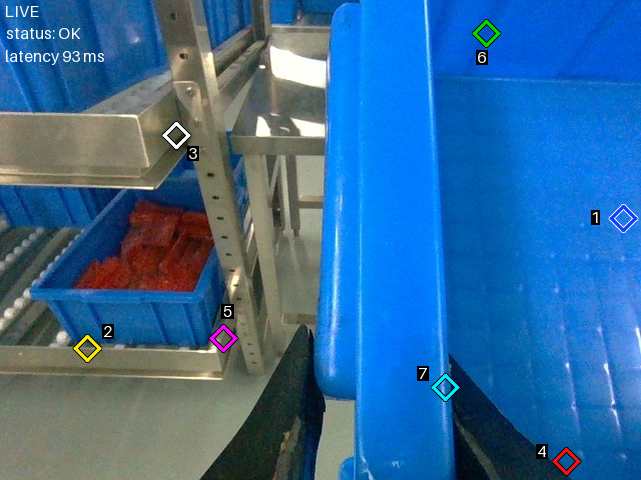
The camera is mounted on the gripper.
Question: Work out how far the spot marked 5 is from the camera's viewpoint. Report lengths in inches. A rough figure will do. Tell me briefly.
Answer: That's 35 in.

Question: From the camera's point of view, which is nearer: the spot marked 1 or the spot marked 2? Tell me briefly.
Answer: the spot marked 1

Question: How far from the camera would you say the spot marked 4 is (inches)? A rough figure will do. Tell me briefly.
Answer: It's 8 in away.

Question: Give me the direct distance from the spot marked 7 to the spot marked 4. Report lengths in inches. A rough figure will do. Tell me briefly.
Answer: I'd say 7 in.

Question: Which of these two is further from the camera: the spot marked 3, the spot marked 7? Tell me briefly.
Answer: I think the spot marked 3.

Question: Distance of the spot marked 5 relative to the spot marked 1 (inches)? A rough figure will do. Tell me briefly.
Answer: 31 in

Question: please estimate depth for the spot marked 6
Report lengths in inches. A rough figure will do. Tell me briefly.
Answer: I'd estimate 10 in.

